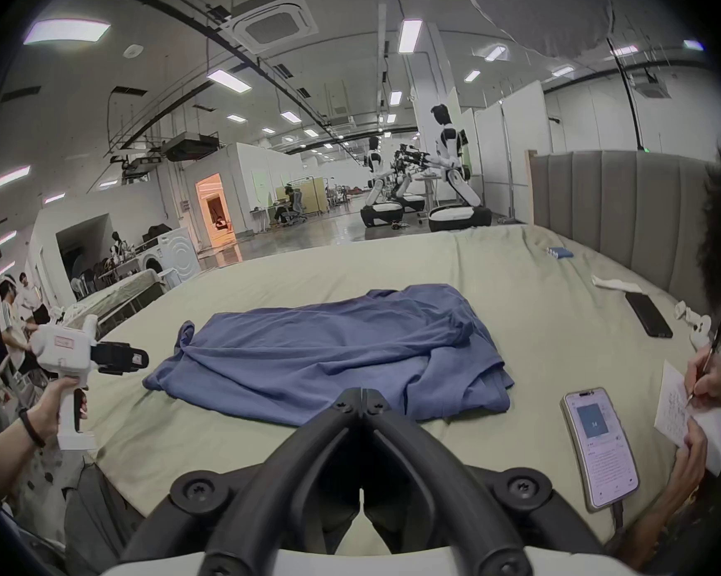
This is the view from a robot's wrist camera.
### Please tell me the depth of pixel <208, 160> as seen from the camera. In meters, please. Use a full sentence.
The camera sees pixel <208, 160> at a depth of 5.950 meters.

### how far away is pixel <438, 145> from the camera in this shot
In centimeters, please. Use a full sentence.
The range from the camera to pixel <438, 145> is 224.0 centimeters.

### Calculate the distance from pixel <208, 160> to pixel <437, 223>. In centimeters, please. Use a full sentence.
The straight-line distance between pixel <208, 160> and pixel <437, 223> is 762.5 centimeters.

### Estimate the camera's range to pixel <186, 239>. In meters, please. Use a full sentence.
Pixel <186, 239> has a depth from the camera of 2.471 meters.

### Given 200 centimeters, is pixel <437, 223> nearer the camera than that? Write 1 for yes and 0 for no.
0

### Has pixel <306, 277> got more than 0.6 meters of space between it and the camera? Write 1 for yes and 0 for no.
1

